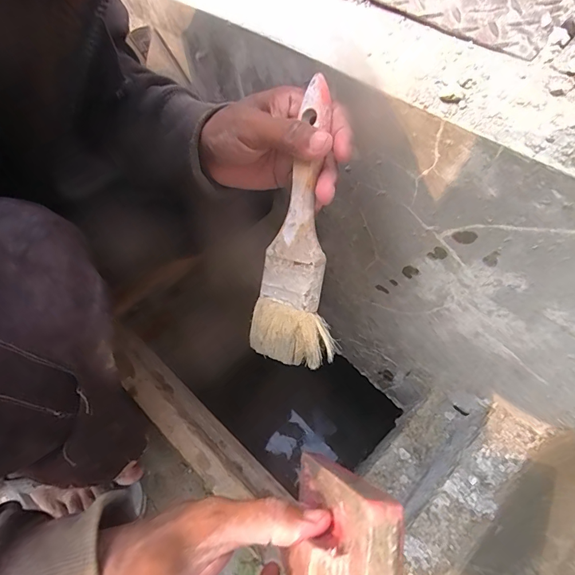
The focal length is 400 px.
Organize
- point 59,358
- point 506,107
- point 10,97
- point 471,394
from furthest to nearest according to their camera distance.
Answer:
point 471,394 > point 10,97 > point 506,107 > point 59,358

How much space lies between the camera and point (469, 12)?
30.1 centimetres

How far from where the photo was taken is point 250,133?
266mm

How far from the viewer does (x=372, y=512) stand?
0.513 ft

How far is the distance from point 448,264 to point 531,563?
23.3cm

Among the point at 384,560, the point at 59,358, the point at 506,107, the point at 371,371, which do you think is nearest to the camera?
the point at 384,560

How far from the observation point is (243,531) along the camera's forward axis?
0.646 feet

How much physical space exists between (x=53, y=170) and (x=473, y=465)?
49.5cm

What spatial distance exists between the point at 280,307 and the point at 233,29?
10.19 inches

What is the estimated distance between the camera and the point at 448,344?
43.0cm

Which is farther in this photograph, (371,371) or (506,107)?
(371,371)

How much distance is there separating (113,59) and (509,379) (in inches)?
17.39

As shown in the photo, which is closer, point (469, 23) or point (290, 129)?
point (290, 129)

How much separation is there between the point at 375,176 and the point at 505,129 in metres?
0.11

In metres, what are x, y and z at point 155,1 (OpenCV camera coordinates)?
(-0.137, -0.297, 0.411)

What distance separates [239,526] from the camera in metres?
0.20

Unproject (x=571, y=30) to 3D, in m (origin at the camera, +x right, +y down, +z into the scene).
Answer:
(0.196, -0.177, 0.273)

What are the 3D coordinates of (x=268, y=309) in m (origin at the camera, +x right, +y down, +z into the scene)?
(-0.014, 0.016, 0.287)

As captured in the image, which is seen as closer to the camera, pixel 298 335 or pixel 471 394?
pixel 298 335

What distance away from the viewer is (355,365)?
702 mm

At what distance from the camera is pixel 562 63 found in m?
0.26

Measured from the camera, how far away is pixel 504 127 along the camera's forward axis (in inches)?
9.61

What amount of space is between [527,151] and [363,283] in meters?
0.27
